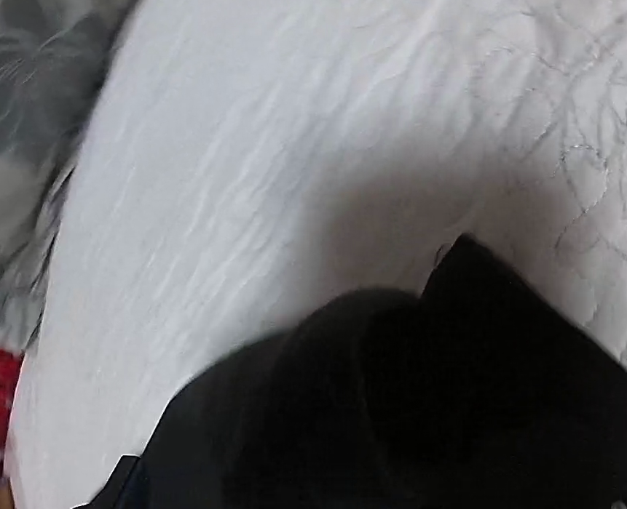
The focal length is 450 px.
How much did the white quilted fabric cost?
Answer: The photo can't tell me its price.
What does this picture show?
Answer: It shows a large dark shape in front of a white quilted surface that looks like bedding.
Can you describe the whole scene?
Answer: A white, wrinkled surface with stitched quilting fills most of the view. A large black shape covers the bottom and casts a soft shadow. Grey patterned fabric is visible at the upper left, with a bit of red below it at the left edge.
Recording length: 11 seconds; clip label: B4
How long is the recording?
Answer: The recording is 11 seconds long.
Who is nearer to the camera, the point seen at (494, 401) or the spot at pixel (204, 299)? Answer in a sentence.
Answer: Depth-wise, of the point seen at (494, 401) and the spot at pixel (204, 299), the nearer is the point seen at (494, 401).
